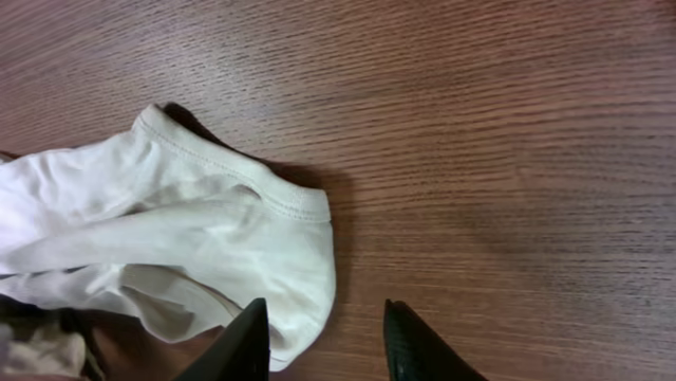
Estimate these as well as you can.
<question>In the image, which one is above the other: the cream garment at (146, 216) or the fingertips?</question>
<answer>the cream garment at (146, 216)</answer>
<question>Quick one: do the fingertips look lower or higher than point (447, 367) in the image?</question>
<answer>higher</answer>
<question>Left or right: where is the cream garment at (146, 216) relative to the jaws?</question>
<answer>left</answer>
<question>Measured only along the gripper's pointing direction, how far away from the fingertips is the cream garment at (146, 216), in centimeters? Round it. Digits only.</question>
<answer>10</answer>
